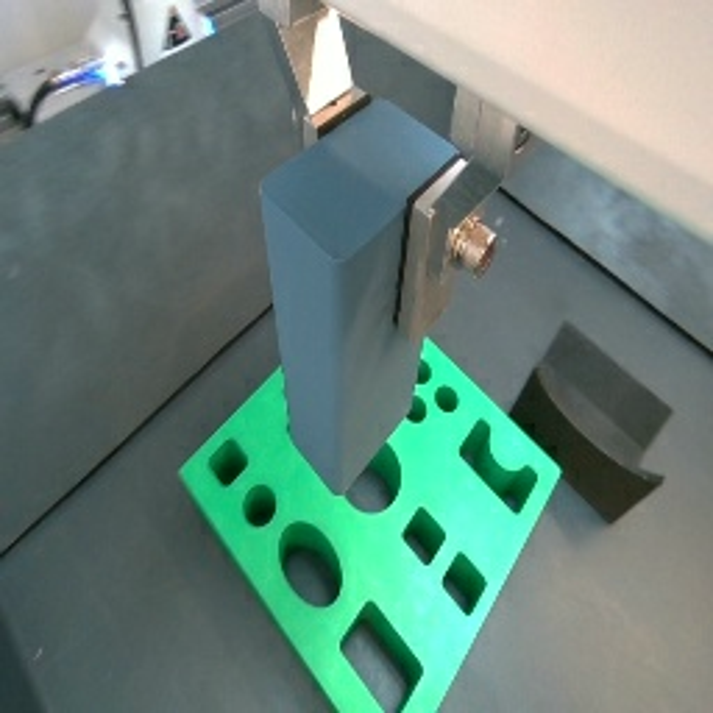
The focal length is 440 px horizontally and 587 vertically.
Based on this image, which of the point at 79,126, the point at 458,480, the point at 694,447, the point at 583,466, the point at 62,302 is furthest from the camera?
the point at 694,447

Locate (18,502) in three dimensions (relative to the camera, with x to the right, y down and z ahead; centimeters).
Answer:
(-26.3, 8.6, 34.4)

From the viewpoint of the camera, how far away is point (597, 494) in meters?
0.400

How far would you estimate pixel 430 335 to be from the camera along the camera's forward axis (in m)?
0.492

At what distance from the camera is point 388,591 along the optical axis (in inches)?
12.75

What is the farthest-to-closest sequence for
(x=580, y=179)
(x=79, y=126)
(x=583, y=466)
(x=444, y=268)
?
1. (x=580, y=179)
2. (x=583, y=466)
3. (x=79, y=126)
4. (x=444, y=268)

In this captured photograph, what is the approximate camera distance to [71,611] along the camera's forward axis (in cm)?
35.0

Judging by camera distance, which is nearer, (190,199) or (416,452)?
(190,199)

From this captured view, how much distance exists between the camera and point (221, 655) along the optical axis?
0.343 m

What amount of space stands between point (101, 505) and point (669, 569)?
514mm

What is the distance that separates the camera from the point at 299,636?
306mm

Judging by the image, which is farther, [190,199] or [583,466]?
[583,466]

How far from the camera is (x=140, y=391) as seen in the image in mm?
388

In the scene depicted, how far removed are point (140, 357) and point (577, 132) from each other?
37.0 cm

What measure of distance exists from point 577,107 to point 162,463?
16.37 inches

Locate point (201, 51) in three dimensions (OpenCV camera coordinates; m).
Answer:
(-0.094, -0.149, 0.279)

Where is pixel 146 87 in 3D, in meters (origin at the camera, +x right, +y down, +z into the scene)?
(-0.123, -0.125, 0.264)

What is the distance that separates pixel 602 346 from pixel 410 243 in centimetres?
46.7

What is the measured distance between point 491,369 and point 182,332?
0.318 m

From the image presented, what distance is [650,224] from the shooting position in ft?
1.682

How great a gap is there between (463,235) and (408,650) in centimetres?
26.9

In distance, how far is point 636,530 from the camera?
405 millimetres
